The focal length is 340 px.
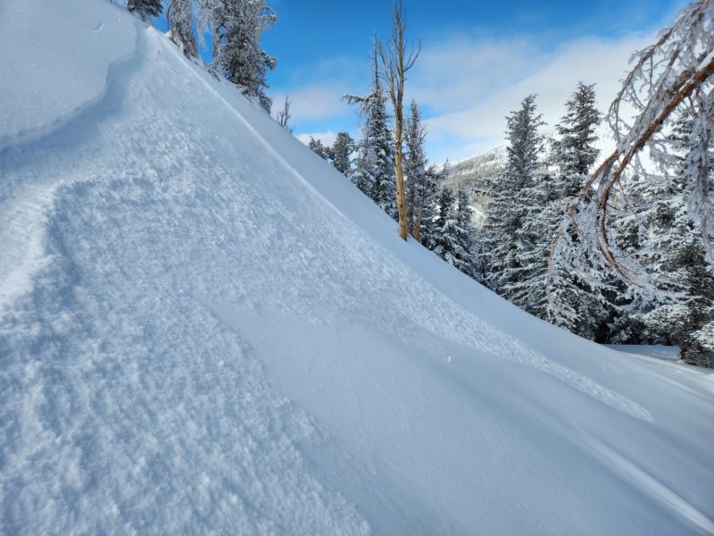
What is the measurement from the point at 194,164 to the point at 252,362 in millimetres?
3301

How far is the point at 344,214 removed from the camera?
23.0ft

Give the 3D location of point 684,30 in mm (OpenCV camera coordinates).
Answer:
(2282, -1649, 2365)

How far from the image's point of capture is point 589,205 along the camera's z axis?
3123mm

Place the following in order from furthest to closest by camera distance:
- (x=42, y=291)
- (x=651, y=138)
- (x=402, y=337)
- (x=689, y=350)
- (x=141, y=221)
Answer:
(x=689, y=350) > (x=402, y=337) > (x=141, y=221) > (x=651, y=138) > (x=42, y=291)

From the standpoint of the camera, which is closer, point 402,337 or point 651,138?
point 651,138

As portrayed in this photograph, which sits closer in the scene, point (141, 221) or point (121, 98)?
point (141, 221)

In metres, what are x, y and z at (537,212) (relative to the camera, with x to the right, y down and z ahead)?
(9.26, -2.86, 17.41)

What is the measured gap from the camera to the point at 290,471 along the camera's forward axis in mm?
1902

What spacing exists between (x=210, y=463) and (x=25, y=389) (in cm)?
94

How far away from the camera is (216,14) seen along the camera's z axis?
1127cm

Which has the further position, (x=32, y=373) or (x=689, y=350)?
(x=689, y=350)

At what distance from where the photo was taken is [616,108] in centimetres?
285

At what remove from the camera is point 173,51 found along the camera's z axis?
7.25 meters

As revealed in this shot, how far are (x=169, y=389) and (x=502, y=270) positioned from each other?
66.7 feet

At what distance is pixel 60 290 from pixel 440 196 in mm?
24337

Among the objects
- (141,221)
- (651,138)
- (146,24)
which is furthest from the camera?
(146,24)

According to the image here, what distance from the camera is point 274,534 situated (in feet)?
5.24

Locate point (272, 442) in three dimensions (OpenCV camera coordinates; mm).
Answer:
(-499, 1032, 2010)

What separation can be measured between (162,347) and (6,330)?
2.45 ft

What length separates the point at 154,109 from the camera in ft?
16.4

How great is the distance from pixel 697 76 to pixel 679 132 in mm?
16004

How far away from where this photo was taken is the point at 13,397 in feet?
5.19
